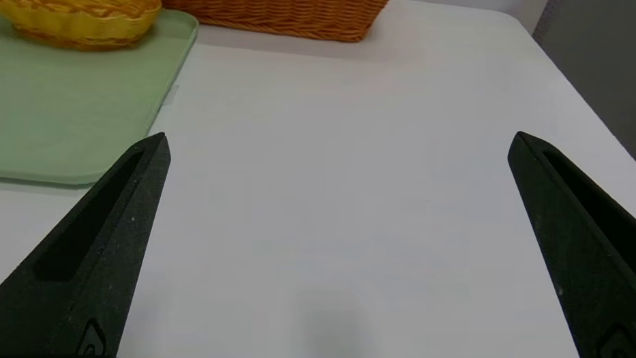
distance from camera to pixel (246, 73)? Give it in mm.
Depth: 409 mm.

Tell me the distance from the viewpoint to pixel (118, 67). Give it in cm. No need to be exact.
Estimated at 38 cm.

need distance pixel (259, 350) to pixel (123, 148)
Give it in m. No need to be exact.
Just about 0.18 m.

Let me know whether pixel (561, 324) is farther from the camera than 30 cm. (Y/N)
N.

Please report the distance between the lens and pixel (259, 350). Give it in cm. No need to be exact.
Looks like 21 cm.

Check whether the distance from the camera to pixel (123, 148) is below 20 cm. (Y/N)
N.

